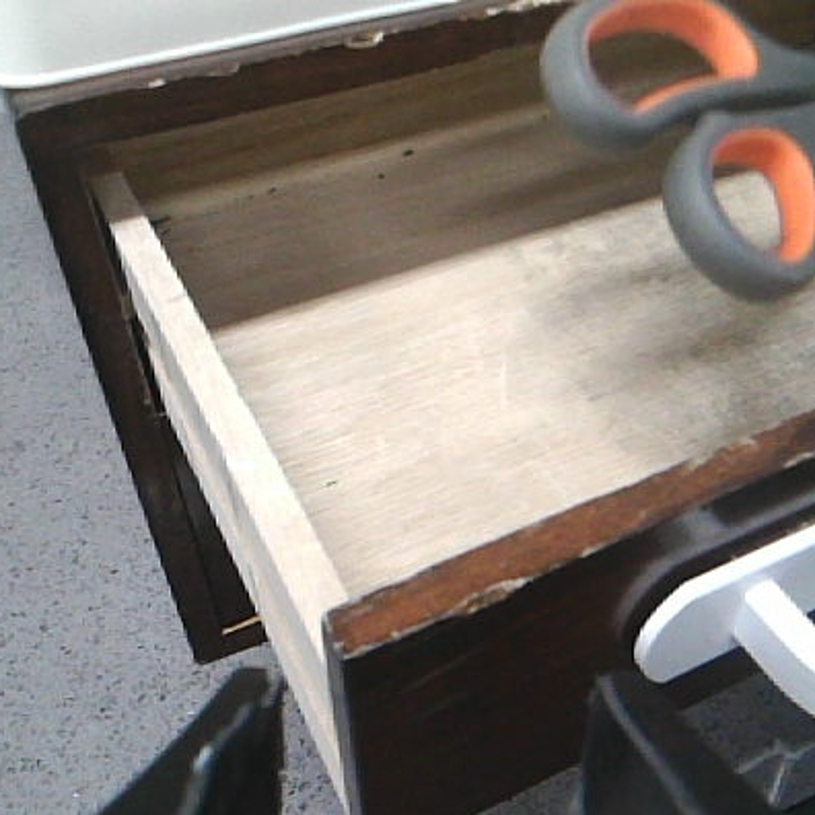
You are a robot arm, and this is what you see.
gripper right or left of the scissors near (774, 108)? Answer: left
With this view, which vertical direction should the gripper go to line up with the scissors near (774, 108)? Answer: up
Image-space vertical direction needed to move the scissors near (774, 108) onto the drawer near (455, 379): up or down? Answer: down
